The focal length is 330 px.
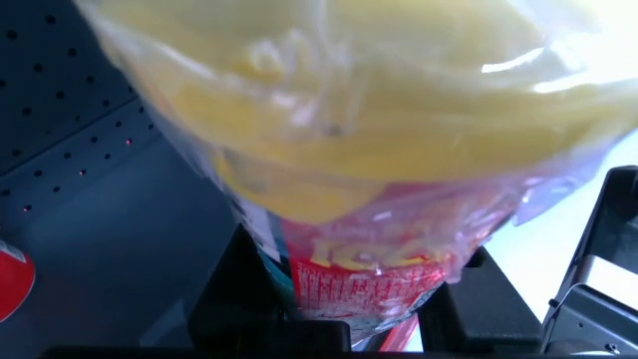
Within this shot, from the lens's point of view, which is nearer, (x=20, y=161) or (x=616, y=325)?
(x=20, y=161)

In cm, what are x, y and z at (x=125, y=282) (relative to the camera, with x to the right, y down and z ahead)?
(-16.2, 8.3, 27.0)

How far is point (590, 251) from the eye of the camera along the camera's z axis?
0.43 m

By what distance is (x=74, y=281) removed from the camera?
10.35 inches

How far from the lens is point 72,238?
0.28 meters

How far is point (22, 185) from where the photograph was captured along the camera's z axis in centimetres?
25.9

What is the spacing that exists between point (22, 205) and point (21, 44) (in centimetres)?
13.0

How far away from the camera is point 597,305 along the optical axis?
1.291 feet

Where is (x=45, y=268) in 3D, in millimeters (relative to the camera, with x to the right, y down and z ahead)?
(-224, 69, 263)

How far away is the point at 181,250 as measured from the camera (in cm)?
29.1

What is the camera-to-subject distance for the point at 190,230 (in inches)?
11.91

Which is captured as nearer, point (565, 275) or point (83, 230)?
point (83, 230)

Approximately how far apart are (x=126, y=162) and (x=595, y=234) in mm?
601

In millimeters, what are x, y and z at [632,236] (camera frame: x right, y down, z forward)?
(430, 73, 441)

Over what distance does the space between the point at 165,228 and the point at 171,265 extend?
0.120 feet

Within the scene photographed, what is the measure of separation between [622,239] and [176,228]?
1.852 feet

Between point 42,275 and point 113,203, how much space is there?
7.6cm

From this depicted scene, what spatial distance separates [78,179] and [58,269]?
0.262 feet

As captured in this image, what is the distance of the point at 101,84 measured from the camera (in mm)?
268

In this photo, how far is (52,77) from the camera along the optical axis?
23.8cm

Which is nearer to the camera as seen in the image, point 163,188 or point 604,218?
point 163,188
